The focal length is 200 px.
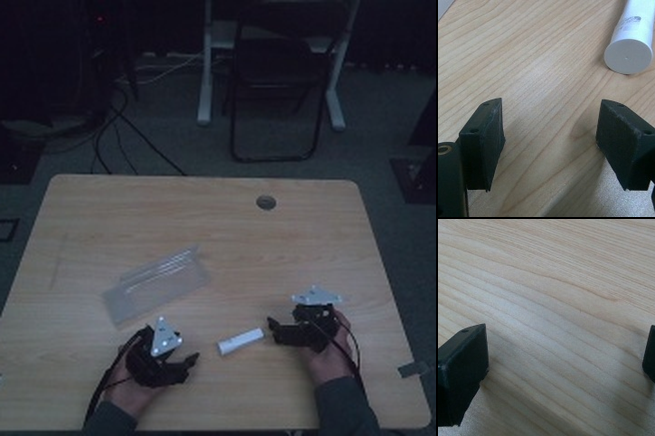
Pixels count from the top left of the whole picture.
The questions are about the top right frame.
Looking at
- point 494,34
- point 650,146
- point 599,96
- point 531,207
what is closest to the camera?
point 650,146

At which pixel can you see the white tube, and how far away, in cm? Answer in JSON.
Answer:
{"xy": [632, 38], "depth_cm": 11.2}

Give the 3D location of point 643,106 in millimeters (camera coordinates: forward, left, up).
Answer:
(122, -58, 1)

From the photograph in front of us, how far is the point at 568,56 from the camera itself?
0.138 metres

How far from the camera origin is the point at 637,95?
4.96 inches

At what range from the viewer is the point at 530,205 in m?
0.092

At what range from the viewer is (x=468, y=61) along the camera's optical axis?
0.432ft

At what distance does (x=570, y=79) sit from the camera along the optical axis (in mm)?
129

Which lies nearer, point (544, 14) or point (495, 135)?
point (495, 135)

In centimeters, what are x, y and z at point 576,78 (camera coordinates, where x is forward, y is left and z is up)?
(13.0, -1.9, 2.0)

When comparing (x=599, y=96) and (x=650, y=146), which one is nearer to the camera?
(x=650, y=146)

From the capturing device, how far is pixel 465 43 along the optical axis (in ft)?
0.457

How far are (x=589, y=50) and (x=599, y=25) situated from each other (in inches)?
1.18

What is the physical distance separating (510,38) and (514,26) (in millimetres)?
13

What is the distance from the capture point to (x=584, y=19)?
159 millimetres

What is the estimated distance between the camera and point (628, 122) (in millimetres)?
73

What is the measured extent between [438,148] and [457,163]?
1.1cm

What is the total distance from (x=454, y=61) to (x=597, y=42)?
0.339 ft
